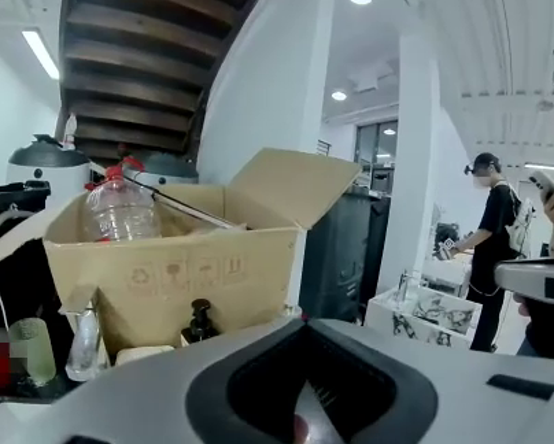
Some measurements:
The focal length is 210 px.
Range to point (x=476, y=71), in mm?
It's about 1316 millimetres away.
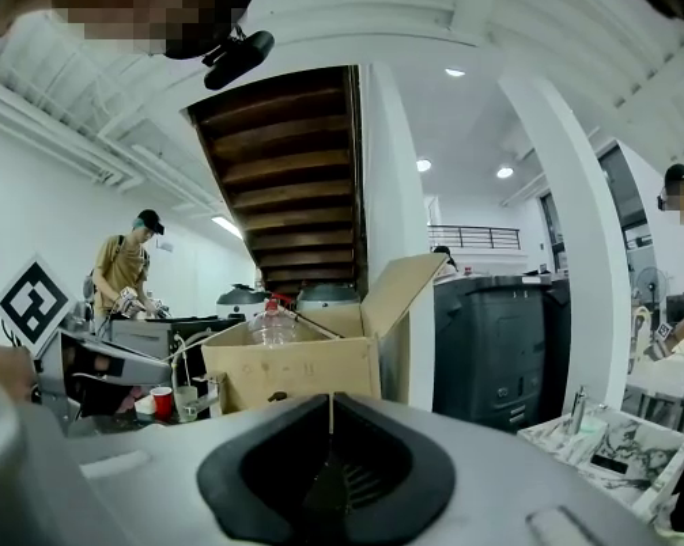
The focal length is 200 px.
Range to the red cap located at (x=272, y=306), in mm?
It's about 965 millimetres away.
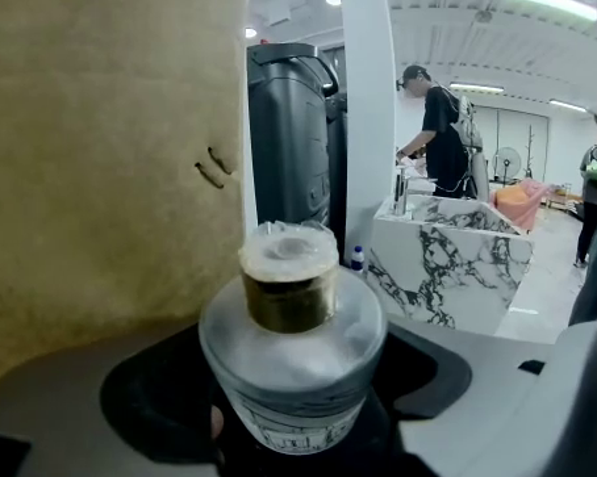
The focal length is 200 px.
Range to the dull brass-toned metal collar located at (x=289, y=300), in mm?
It's about 57 millimetres away.
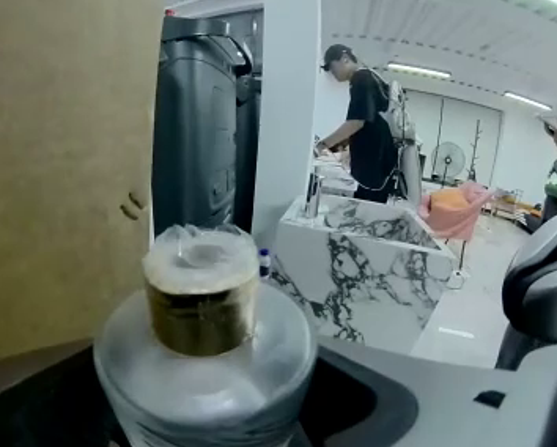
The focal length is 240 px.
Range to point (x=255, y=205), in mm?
It's about 1188 millimetres away.
